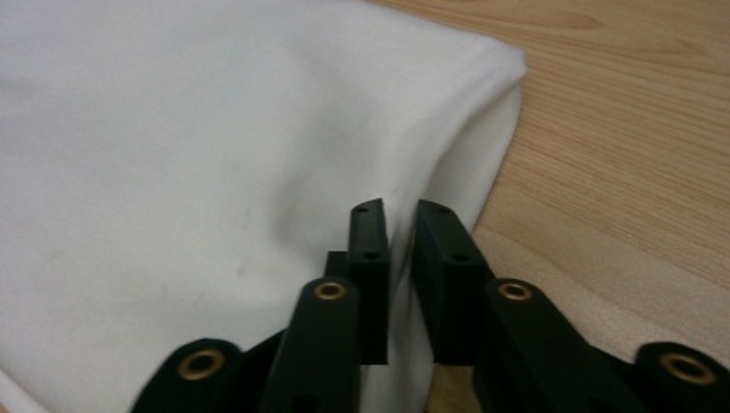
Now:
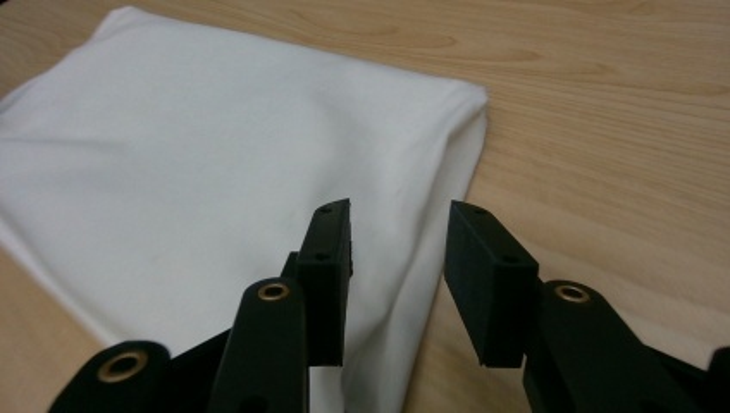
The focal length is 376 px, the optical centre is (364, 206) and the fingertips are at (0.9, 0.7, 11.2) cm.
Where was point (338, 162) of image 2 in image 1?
[317, 139]
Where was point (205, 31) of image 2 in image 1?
out of view
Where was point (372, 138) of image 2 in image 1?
[366, 109]
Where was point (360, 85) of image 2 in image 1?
[356, 31]
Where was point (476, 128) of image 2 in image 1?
[506, 109]
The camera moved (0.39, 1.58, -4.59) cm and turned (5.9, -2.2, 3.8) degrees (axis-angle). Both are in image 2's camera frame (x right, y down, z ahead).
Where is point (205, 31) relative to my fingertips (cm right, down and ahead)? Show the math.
In image 1: out of view, so can't triangulate
Depth ≈ 26.1 cm
Right of the camera = (x − centre x) × depth / focal length = (205 − 364) × 26.1 / 376 = -11.0 cm
Down from the camera = (y − centre y) × depth / focal length = (31 − 206) × 26.1 / 376 = -12.1 cm
From the fingertips = (right, down, depth) − fingertips = (-11.0, -12.1, 26.1) − (0.9, 0.7, 11.2) = (-11.9, -12.8, 14.9) cm
Would the fingertips close on that exact spot? no
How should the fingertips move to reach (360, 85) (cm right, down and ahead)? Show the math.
In image 1: (356, 31)
Lens distortion: small
Without the rotation = (356, 31) rotated by (-5.9, 2.2, -3.8) degrees = (361, 77)
Disparity in y = 77 − 85 = -8 px, too small to triangulate
Depth ≈ 20.1 cm
Right of the camera = (x − centre x) × depth / focal length = (360 − 364) × 20.1 / 376 = -0.2 cm
Down from the camera = (y − centre y) × depth / focal length = (85 − 206) × 20.1 / 376 = -6.5 cm
From the fingertips = (right, down, depth) − fingertips = (-0.2, -6.5, 20.1) − (0.9, 0.7, 11.2) = (-1.1, -7.2, 8.9) cm
Would the fingertips close on that exact spot? no
